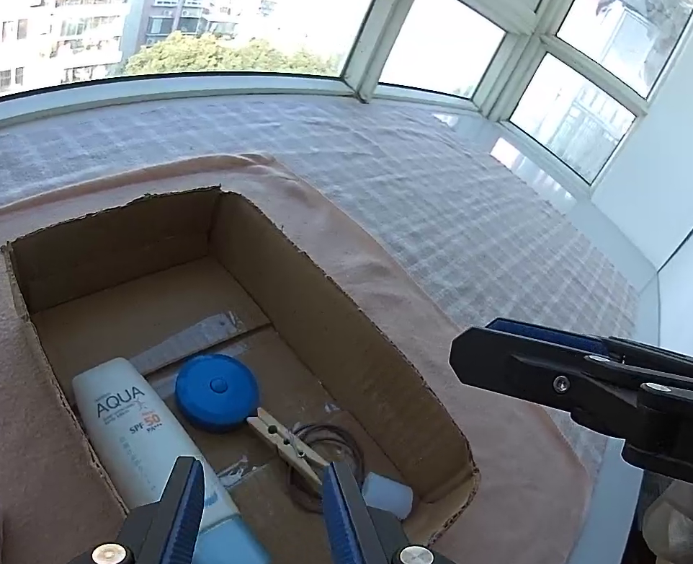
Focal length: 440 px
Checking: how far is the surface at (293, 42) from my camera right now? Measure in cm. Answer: 71.7 cm
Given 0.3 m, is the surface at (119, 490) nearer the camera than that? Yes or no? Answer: yes
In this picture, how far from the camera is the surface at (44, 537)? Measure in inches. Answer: 6.0 in
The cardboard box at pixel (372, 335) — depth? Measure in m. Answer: 0.268 m
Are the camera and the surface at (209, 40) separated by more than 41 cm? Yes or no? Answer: yes
